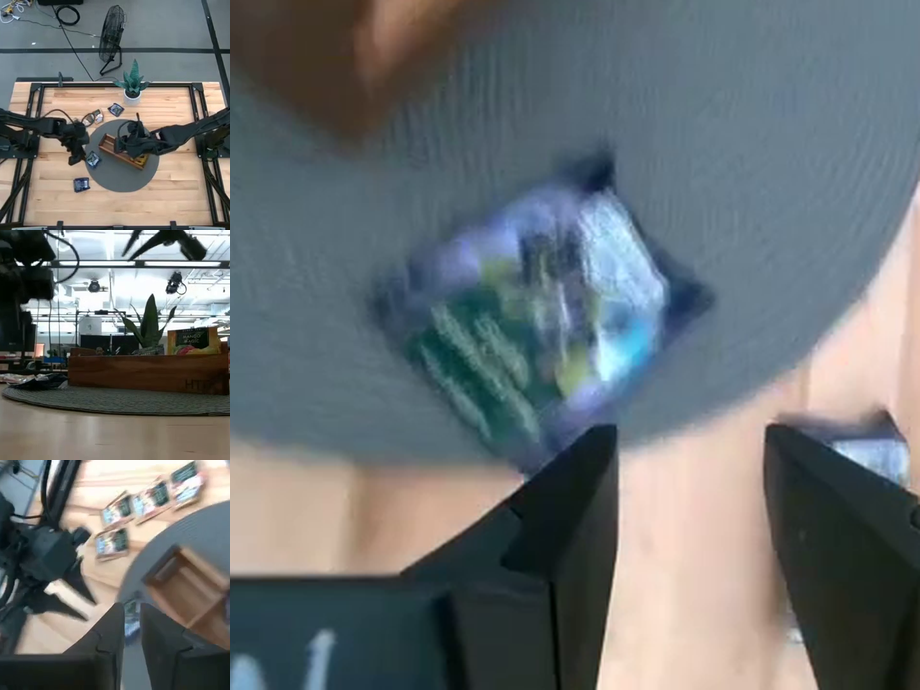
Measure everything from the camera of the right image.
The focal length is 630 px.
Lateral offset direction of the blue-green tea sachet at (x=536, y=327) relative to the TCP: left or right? Left, I think.
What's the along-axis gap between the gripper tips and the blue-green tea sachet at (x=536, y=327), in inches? It's 2.2 inches.
